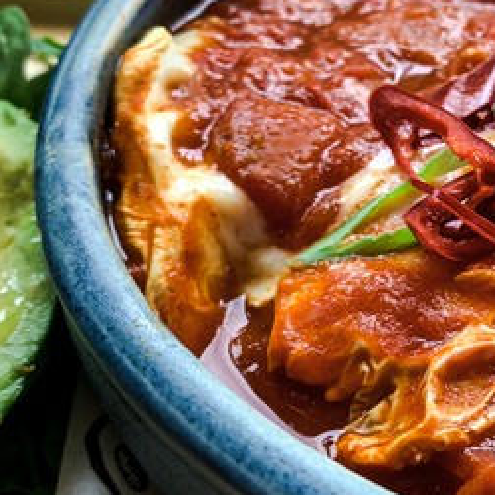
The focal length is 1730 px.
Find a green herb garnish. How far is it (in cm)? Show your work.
Location: (375, 212)
Endpoints: (296, 264), (460, 159)
Apparent size = √((460 − 296)² + (264 − 159)²) = 195 px
True size ≈ 3.8 cm
Distance = focal length × true size / apparent size = 1730 × 3.8 / 195 = 33.7 cm
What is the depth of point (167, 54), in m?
0.377
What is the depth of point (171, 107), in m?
0.367
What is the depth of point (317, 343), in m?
0.322
